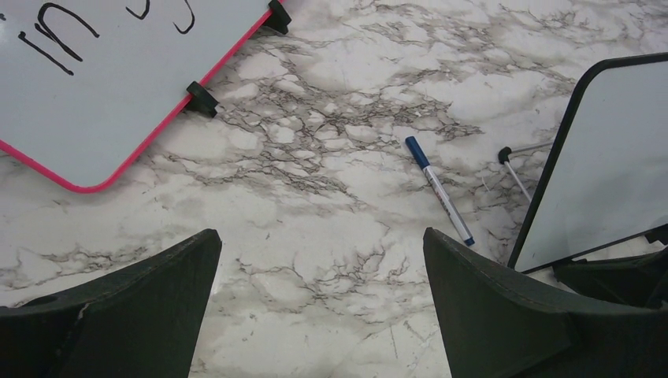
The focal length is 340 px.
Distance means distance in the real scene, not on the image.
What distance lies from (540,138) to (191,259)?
0.480 m

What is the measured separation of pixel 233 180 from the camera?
35.1 cm

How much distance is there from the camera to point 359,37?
1.511ft

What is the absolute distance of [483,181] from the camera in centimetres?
41.2

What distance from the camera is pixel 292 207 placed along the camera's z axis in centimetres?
35.3

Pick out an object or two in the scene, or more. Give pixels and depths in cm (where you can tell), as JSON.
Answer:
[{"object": "blue-capped white marker", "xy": [439, 189], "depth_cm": 38.5}, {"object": "larger red-framed board", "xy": [118, 87], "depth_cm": 29.9}, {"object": "thin wire stand", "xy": [504, 156]}]

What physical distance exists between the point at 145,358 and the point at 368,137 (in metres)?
0.344

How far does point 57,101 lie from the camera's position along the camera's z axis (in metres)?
0.270

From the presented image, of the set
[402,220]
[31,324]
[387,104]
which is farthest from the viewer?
[387,104]

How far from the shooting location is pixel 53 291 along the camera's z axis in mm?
284

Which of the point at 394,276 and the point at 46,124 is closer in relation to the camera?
the point at 46,124

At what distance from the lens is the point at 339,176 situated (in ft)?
1.235

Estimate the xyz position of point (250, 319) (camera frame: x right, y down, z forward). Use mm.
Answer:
(-78, 114, 306)

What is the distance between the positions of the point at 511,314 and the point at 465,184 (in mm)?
351

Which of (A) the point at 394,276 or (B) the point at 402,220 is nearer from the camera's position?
(A) the point at 394,276

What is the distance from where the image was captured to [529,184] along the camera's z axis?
1.390ft

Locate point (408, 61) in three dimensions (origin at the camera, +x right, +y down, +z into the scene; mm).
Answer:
(97, -178, 461)

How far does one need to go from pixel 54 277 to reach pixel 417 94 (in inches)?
16.86
